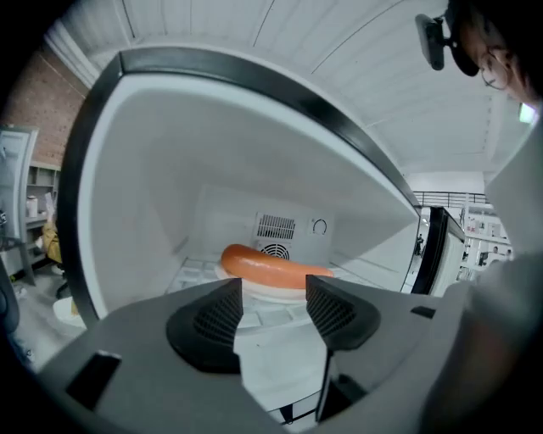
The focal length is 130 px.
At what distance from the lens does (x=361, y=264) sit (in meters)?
0.244

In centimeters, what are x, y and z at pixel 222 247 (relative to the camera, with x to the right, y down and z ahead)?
(-9.7, 6.3, 23.6)

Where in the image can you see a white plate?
(273, 291)

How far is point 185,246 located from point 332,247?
0.341 metres

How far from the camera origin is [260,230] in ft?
0.855

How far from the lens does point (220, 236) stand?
0.233 metres

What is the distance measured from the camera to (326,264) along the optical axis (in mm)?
324

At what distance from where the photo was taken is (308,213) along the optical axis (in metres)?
0.300

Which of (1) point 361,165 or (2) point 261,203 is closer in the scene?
(1) point 361,165

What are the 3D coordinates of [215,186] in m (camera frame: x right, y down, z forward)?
(-0.103, -0.052, 0.217)

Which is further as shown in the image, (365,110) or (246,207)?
(365,110)

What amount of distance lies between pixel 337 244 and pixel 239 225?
0.255 m

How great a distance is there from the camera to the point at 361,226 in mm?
261

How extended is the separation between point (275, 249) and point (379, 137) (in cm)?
254.6

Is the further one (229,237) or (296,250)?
(296,250)

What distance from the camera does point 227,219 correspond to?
0.770 feet

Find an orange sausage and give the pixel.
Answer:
(271,267)

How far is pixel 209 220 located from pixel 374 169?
0.242 metres

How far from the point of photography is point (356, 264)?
25.5cm
